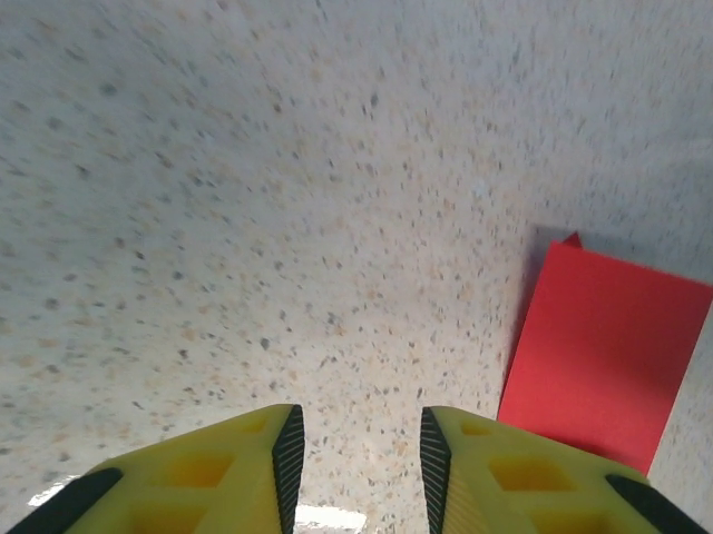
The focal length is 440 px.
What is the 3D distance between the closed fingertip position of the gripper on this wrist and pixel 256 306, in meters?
0.076

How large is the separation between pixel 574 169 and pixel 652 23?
117 mm

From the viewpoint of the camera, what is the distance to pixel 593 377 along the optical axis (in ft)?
0.693

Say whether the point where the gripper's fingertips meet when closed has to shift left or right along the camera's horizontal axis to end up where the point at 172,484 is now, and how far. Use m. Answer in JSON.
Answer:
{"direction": "left", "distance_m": 0.029}

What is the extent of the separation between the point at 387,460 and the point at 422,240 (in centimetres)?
9.4

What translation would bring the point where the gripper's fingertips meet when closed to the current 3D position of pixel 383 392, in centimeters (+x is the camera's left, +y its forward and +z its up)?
(-1.0, 8.8, -1.8)

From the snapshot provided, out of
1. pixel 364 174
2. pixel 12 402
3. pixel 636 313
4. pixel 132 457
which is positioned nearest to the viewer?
pixel 132 457

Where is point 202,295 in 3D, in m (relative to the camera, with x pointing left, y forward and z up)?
(0.053, 0.148, -0.010)

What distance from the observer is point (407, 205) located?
0.604 ft

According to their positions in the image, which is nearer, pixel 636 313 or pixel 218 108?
pixel 218 108

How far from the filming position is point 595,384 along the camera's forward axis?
0.693ft

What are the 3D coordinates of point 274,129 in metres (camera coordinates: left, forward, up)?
(0.030, 0.158, 0.050)

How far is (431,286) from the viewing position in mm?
191

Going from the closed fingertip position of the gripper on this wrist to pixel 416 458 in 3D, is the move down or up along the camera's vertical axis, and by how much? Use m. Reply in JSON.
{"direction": "down", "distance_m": 0.050}

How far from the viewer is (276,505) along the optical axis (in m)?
0.069

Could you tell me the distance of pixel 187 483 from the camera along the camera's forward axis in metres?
0.069

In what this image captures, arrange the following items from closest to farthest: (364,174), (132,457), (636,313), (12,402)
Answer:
(132,457)
(12,402)
(364,174)
(636,313)

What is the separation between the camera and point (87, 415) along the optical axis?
134mm

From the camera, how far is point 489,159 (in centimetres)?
20.4

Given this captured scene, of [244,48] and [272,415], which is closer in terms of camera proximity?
[272,415]

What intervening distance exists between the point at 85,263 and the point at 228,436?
0.091 meters

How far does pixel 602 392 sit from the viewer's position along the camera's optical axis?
0.212 m

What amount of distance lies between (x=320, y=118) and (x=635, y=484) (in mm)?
147

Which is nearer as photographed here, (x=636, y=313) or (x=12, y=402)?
(x=12, y=402)

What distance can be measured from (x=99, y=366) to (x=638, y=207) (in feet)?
0.937

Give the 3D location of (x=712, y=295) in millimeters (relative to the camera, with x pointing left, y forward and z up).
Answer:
(-167, 201, -14)
